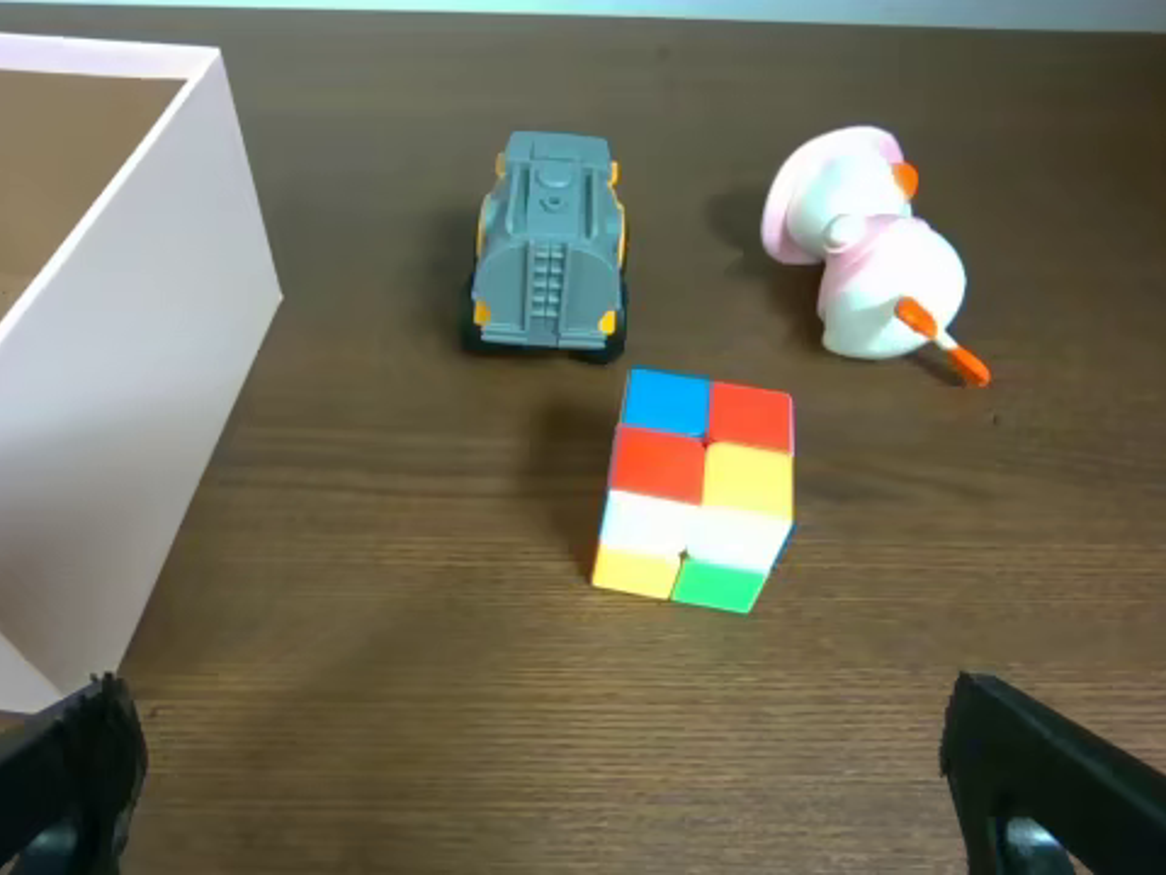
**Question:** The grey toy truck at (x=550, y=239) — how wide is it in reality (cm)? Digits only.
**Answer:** 5.1

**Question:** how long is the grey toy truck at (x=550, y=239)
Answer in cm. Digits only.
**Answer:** 7.9

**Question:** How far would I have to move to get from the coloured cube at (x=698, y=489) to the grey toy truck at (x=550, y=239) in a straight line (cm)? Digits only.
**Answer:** 10.1

